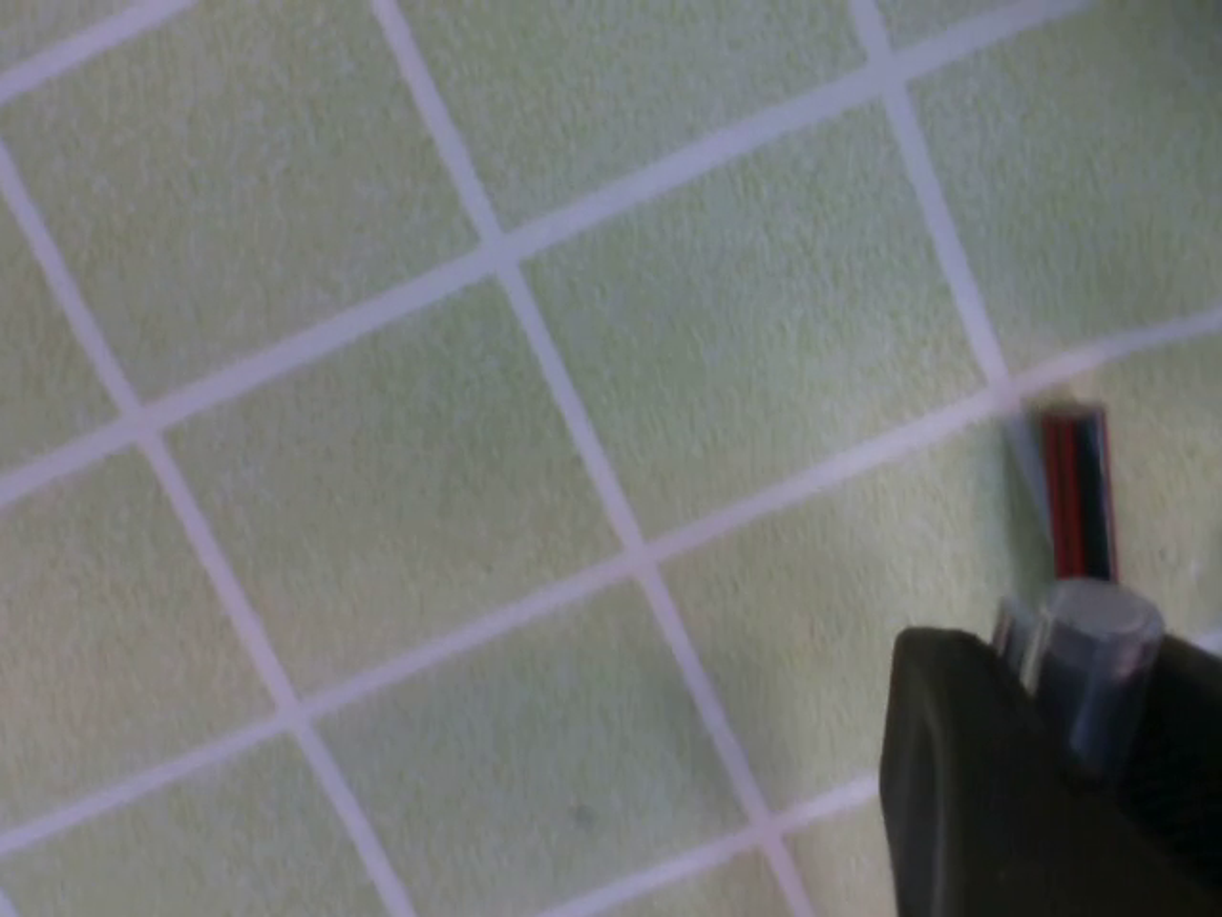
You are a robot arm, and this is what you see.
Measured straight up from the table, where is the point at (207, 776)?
0.0 centimeters.
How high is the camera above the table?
13.8 centimeters.
